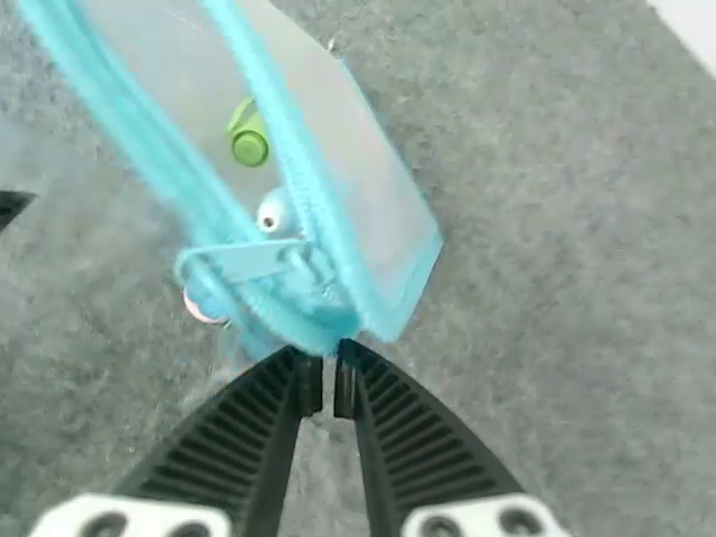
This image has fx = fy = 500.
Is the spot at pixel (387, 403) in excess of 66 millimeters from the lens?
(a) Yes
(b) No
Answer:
(a)
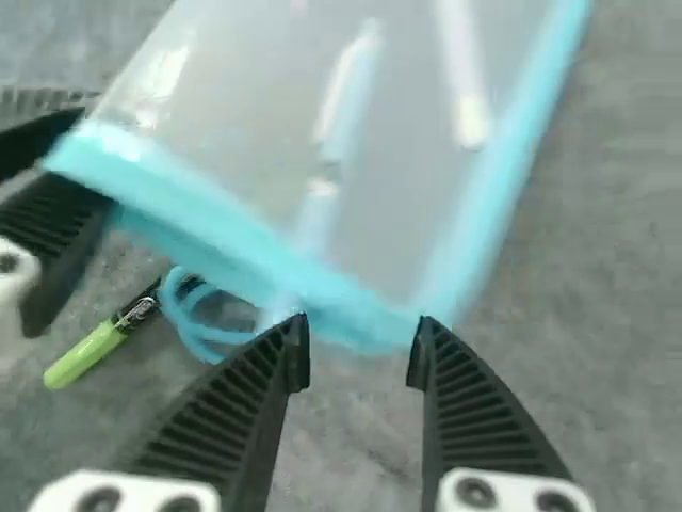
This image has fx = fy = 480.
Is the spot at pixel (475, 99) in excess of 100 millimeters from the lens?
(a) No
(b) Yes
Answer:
(b)
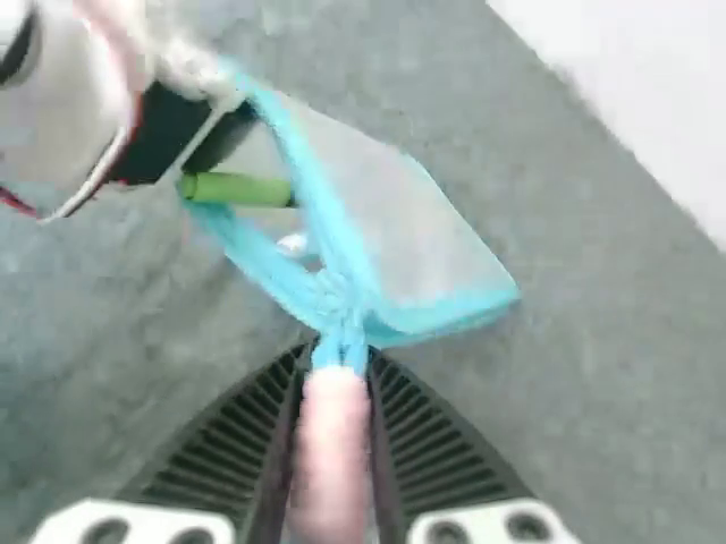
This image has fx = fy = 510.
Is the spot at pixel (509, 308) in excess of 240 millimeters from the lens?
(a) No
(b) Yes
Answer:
(b)
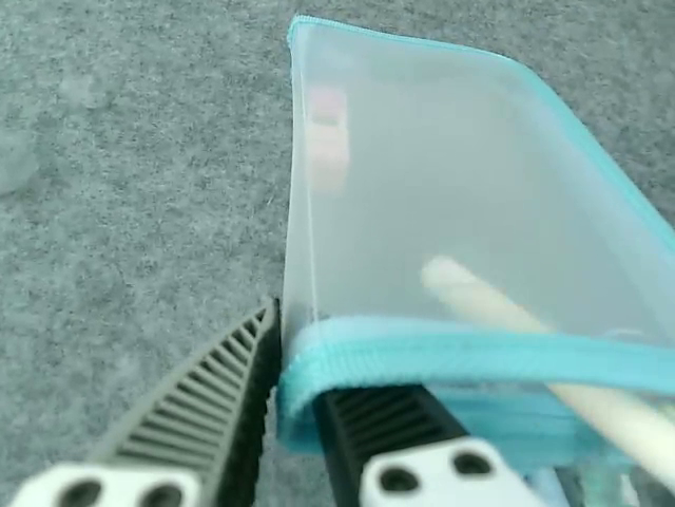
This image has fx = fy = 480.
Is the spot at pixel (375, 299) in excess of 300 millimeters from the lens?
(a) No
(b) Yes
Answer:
(a)
